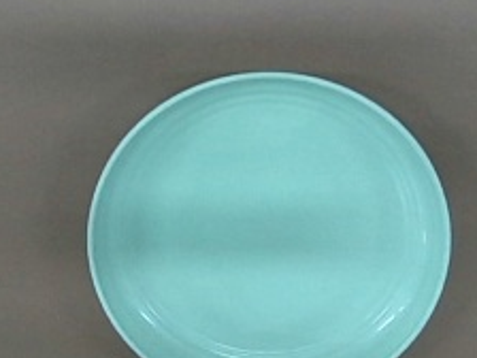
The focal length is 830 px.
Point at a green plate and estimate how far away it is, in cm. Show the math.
Location: (269, 229)
Edge pixels: (88, 238), (450, 238)
Size in pixels = 450 − 88 = 362 px
Physical size ≈ 19.6 cm
Distance from the camera = focal length × physical size / size in pixels = 830 × 19.6 / 362 = 44.9 cm
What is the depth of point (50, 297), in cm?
49.0
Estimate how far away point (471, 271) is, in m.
0.479
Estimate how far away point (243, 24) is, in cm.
43.5
